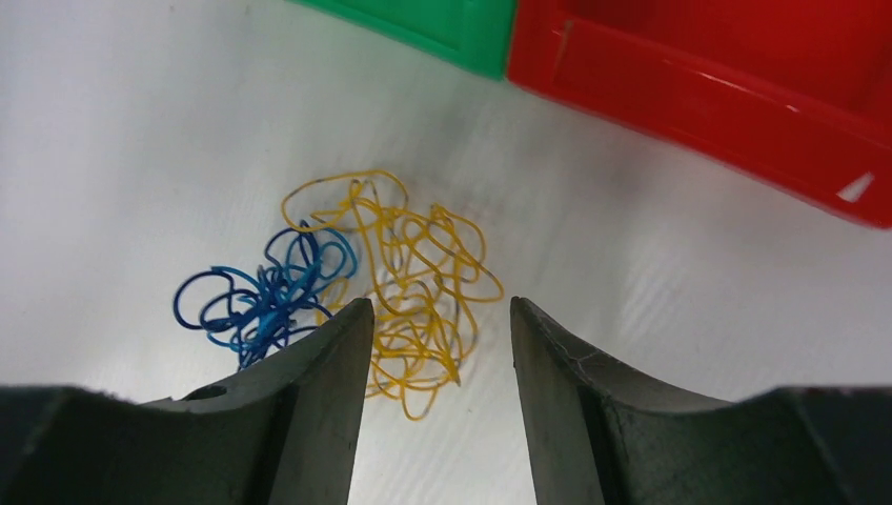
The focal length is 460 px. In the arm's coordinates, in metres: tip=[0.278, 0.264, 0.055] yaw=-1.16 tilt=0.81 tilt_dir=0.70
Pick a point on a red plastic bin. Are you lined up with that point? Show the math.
Red plastic bin: at (751, 79)
Where the gripper would land if lowered vertically: (470, 280)
Gap right in the image ≈ 0.087 m
Gap up in the image ≈ 0.066 m
Image right, in the arm's axes = (cos(yaw), sin(yaw)) = (cos(-1.16), sin(-1.16)) = (0.399, -0.917)
Image up, in the arm's axes = (-sin(yaw), cos(yaw)) = (0.917, 0.399)
Move = gap right * image right + gap up * image up = 0.087 * (0.399, -0.917) + 0.066 * (0.917, 0.399) = (0.095, -0.053) m
Target = tip + move = (0.278, 0.264) + (0.095, -0.053) = (0.373, 0.211) m
Length of the move = sqrt(0.095^2 + (-0.053)^2) = 0.109 m
Lined up (within 0.02 m)? 0.109 >= 0.02, so no
